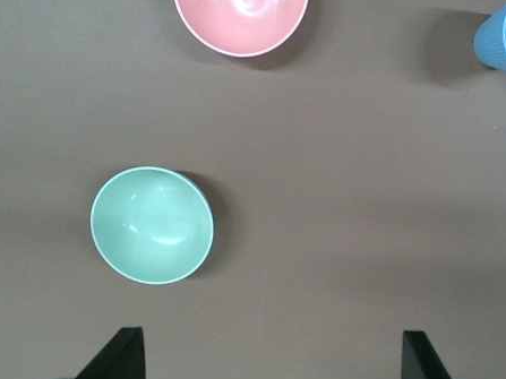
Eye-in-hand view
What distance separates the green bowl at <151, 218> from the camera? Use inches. 20.7 in
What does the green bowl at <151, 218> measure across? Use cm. 13.3 cm
